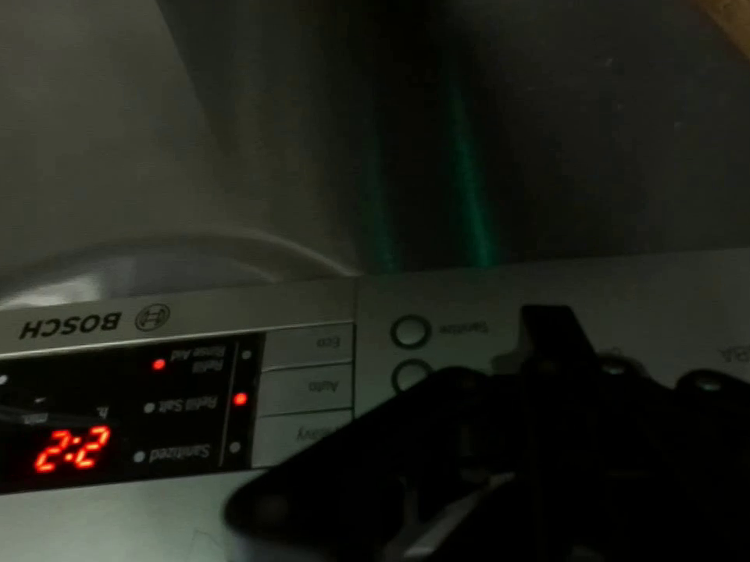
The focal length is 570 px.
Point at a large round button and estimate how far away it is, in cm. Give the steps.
Position in the image: (410, 329)
Edge pixels: (391, 332), (430, 332)
Span in the image = 430 - 391 = 39 px
True span ≈ 1.3 cm
Distance from the camera = focal length * true span / span in the image = 570 * 1.3 / 39 = 19.0 cm
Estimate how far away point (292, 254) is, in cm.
23.7
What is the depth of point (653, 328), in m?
0.184
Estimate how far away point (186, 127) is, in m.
0.311
